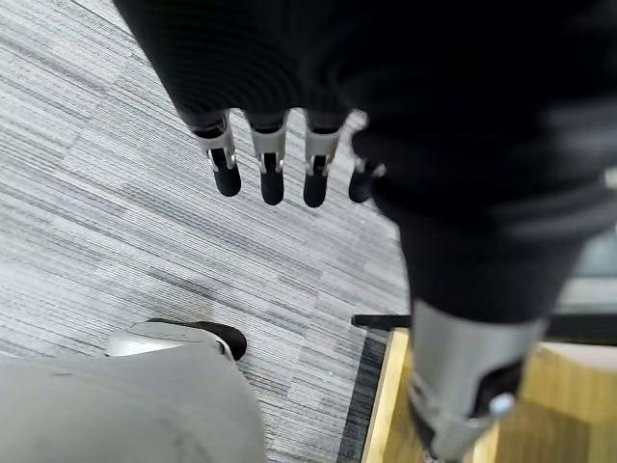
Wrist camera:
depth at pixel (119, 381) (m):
0.13
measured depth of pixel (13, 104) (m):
0.49
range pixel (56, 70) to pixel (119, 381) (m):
0.66
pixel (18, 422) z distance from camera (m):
0.09
